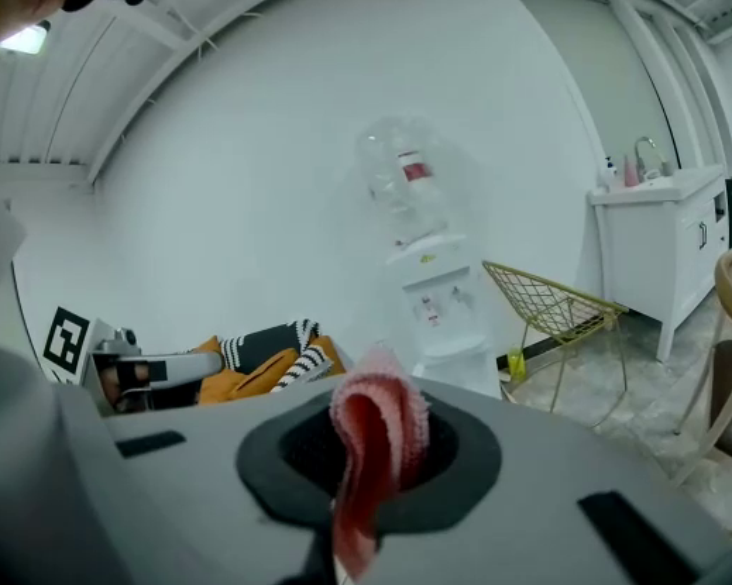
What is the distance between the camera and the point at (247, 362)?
1224mm
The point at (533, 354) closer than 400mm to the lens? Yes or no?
No
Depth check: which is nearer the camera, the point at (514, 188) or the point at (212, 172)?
The point at (514, 188)
